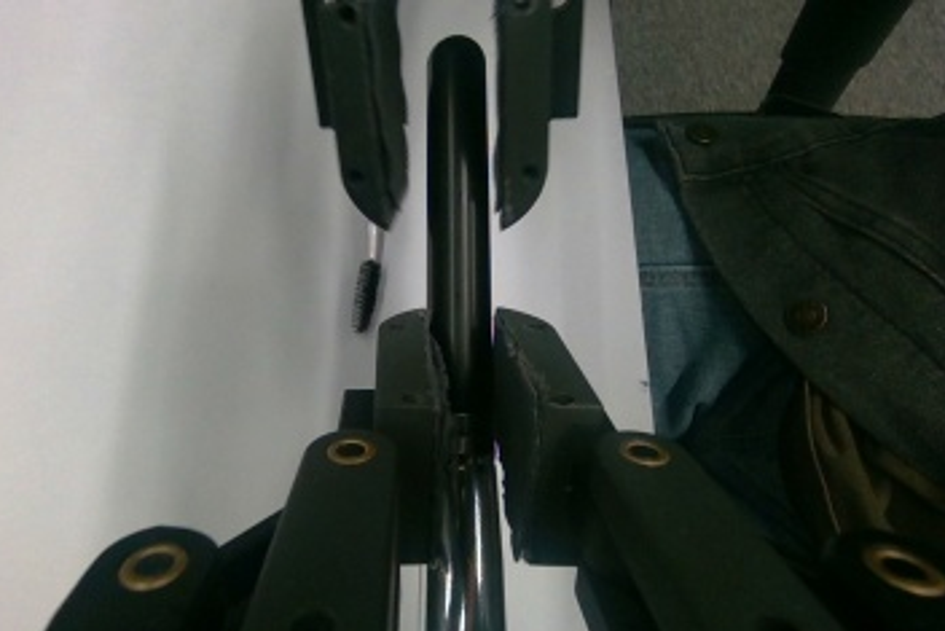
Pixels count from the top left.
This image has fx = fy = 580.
How long is the black tube @ (455, 103) in actual size? Answer in cm. Answer: Approximately 6.3 cm
